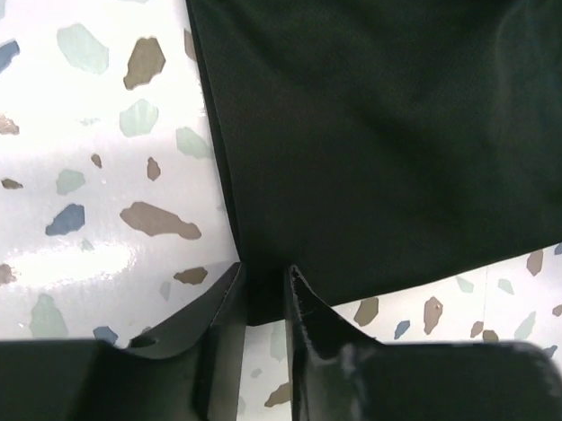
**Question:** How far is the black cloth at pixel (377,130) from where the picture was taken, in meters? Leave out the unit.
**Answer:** 0.152

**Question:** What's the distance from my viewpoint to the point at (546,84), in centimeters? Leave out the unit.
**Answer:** 17.0

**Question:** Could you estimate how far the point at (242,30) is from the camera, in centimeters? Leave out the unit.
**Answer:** 13.3

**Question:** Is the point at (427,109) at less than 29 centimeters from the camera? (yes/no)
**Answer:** Yes

